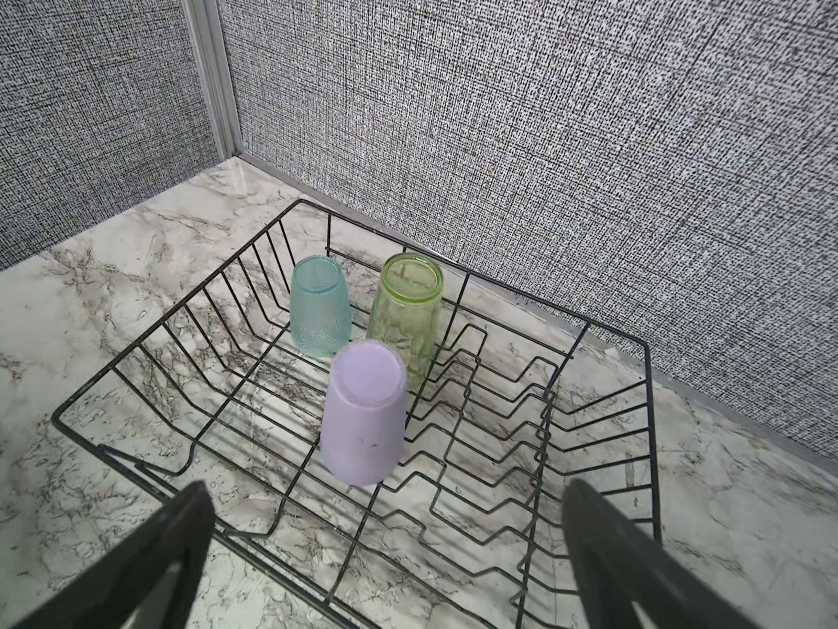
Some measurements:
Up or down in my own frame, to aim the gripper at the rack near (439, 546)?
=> down
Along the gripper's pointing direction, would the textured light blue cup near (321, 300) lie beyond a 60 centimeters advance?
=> no
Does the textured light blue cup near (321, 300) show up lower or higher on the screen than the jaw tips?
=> higher
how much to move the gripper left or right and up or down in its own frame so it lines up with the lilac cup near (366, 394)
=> left 1.1 centimeters, down 8.8 centimeters
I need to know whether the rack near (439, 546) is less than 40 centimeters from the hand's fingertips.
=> yes
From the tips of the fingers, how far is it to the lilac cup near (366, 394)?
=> 16.9 centimeters
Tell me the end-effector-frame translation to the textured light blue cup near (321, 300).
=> left 6.3 centimeters, down 7.9 centimeters, forward 27.3 centimeters
